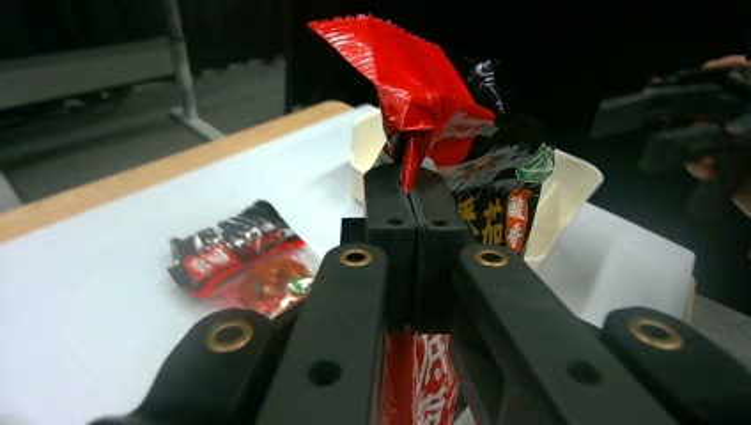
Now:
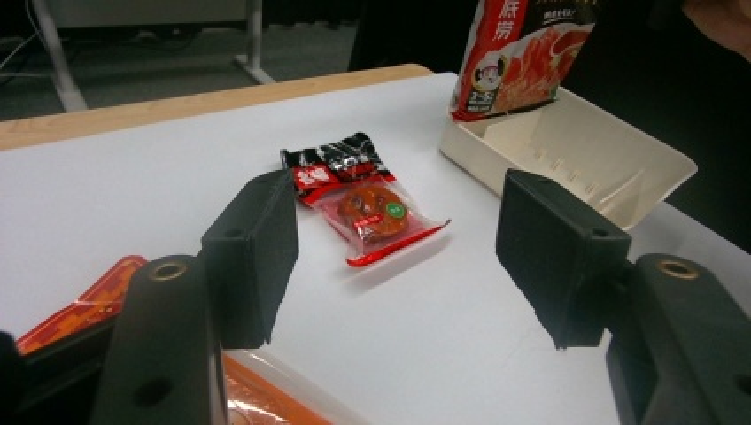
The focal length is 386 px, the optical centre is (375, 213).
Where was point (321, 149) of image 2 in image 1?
[218, 227]
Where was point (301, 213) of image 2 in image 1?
[200, 307]
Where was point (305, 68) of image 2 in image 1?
[245, 109]
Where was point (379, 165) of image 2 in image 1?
[287, 230]
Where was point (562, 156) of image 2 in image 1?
hidden
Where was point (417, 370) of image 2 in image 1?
out of view
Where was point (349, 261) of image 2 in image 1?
hidden
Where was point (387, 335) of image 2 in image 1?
out of view
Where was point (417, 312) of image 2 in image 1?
hidden
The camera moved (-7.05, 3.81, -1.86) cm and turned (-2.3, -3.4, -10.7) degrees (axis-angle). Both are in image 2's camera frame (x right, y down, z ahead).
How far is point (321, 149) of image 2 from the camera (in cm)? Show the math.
Match in image 1: (218, 227)
Lens distortion: small
Corrected for the turn = (218, 227) rotated by (2.3, 3.4, 10.7) degrees = (245, 185)
Shift in x = 245 − 321 = -76 px
Pixels from centre = 245 − 375 = -130 px
Depth = (focal length × move right − pixels from centre × move ahead) / shift = (386 × (-7.05) − (-130) × (-1.86)) / (-76) = (-2721.3 − 241.8) / (-76) = -2963.1 / (-76) = 39.0 cm
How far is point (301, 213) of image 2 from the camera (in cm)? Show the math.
Match in image 1: (200, 307)
Lens distortion: small
Corrected for the turn = (200, 307) rotated by (2.3, 3.4, 10.7) degrees = (216, 258)
Shift in x = 216 − 301 = -85 px
Pixels from centre = 216 − 375 = -159 px
Depth = (focal length × move right − pixels from centre × move ahead) / shift = (386 × (-7.05) − (-159) × (-1.86)) / (-85) = (-2721.3 − 295.74) / (-85) = -3017.04 / (-85) = 35.5 cm
